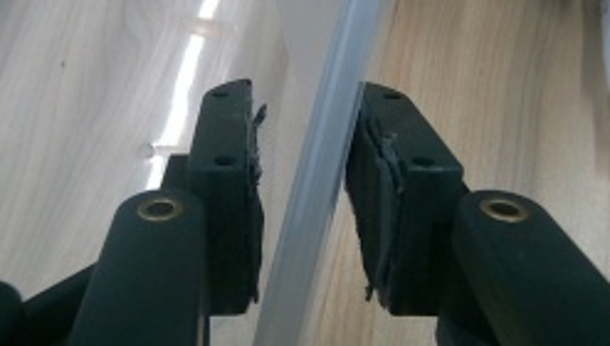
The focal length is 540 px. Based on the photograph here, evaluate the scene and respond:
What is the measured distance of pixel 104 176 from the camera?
17.9 cm

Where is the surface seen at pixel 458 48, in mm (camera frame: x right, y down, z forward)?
(51, -42, 181)

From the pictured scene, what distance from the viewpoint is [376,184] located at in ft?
0.286

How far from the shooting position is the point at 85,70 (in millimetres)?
193

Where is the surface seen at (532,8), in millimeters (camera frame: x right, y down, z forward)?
(76, -55, 183)

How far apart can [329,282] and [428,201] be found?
0.086 m

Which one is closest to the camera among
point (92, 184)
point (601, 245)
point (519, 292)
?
point (519, 292)

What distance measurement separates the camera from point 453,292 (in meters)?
0.082

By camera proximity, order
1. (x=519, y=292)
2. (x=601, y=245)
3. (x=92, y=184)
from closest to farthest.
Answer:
(x=519, y=292)
(x=601, y=245)
(x=92, y=184)

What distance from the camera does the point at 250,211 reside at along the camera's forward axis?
0.276 ft

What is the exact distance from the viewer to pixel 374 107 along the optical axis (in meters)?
0.099

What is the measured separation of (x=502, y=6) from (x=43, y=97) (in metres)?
0.167

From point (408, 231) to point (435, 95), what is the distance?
4.05 inches

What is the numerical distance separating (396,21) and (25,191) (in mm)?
142

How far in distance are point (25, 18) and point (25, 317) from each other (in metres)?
0.179

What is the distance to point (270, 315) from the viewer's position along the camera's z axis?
0.091 m

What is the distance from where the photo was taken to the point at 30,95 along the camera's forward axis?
192mm

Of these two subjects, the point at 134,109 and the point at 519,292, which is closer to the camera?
the point at 519,292

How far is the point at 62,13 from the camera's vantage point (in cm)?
20.2

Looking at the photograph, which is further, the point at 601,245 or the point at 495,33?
the point at 495,33

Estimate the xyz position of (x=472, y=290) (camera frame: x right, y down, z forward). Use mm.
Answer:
(23, 16, 78)

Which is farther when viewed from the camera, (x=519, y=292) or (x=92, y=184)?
(x=92, y=184)

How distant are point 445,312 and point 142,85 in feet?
0.466
